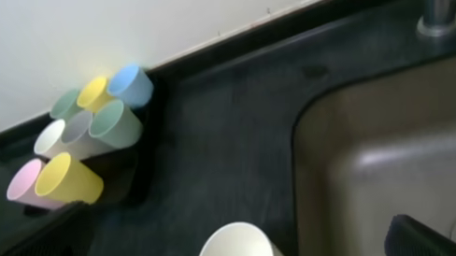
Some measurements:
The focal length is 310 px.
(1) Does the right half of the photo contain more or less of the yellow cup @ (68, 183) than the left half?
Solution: less
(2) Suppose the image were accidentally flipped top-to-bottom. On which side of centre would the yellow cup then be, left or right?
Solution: left
